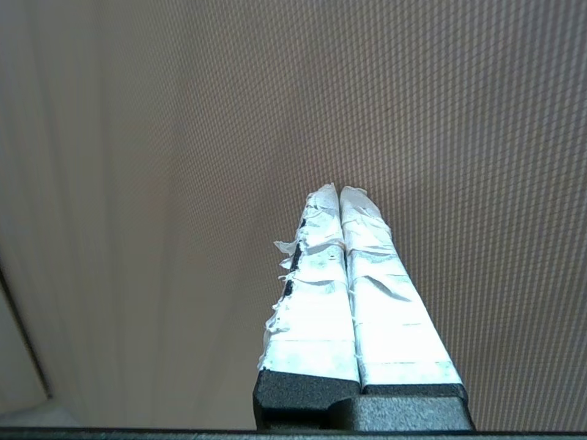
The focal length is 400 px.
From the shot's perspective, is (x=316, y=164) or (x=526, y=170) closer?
(x=526, y=170)

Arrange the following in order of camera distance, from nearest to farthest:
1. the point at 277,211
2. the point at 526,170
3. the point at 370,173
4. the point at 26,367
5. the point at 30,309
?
the point at 526,170 → the point at 370,173 → the point at 277,211 → the point at 30,309 → the point at 26,367

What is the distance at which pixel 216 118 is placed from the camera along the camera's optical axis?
0.17 meters

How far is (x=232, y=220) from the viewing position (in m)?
0.19

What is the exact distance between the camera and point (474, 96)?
0.11 metres

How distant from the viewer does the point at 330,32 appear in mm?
126

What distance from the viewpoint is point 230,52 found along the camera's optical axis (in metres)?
0.15

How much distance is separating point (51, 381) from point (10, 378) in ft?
0.19

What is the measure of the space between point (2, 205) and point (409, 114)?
1.239 feet

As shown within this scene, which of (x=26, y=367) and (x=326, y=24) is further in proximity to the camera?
(x=26, y=367)

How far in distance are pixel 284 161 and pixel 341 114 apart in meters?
0.03

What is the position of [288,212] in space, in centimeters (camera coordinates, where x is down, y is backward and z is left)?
(-0.3, -17.4, 0.2)

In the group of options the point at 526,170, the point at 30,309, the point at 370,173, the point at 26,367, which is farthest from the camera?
the point at 26,367

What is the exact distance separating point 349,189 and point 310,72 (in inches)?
1.64

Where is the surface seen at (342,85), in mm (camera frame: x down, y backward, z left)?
(-44, -131, -17)

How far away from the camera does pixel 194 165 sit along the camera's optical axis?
0.617 feet

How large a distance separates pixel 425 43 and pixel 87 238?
28.0cm

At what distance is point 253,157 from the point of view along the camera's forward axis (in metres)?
0.17

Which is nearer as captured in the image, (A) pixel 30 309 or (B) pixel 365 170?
(B) pixel 365 170

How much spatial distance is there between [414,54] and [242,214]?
0.338ft

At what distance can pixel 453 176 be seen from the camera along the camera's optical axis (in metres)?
0.12

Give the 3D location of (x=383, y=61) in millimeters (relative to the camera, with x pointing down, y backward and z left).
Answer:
(-49, -121, -28)

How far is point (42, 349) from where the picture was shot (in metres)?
0.56
